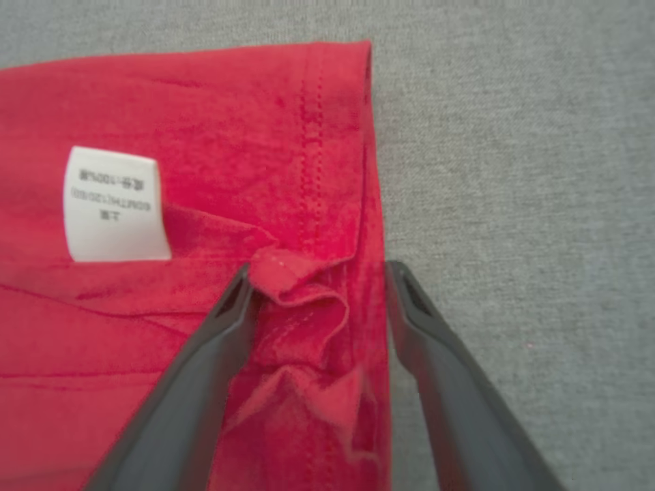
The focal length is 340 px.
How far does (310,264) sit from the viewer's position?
0.311ft

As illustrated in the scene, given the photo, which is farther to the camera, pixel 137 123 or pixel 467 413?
pixel 137 123

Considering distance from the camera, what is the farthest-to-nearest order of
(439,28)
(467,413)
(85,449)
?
1. (439,28)
2. (85,449)
3. (467,413)

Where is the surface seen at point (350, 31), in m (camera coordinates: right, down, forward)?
(0.008, -0.081, 0.126)

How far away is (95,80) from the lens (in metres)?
0.104

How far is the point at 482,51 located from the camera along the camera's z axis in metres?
0.119

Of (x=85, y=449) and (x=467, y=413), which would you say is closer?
(x=467, y=413)

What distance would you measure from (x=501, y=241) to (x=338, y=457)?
75 millimetres

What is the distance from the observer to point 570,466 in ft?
0.281

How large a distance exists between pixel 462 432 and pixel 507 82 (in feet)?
0.358

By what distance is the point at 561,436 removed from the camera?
0.087 metres

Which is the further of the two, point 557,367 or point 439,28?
point 439,28

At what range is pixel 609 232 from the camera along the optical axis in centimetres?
9.9

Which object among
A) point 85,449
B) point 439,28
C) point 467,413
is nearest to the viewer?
point 467,413

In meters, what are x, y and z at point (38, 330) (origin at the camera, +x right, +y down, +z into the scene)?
(-0.092, 0.027, 0.100)

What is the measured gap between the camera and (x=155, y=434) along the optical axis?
57mm

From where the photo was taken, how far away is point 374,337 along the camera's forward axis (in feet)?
0.316

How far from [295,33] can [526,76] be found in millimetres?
83

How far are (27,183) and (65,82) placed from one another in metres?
0.035

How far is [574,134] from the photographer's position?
10.8 cm

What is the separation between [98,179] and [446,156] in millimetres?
100

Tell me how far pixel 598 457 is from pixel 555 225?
6.1 centimetres

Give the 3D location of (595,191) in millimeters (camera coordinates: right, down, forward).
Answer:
(79, -16, 102)
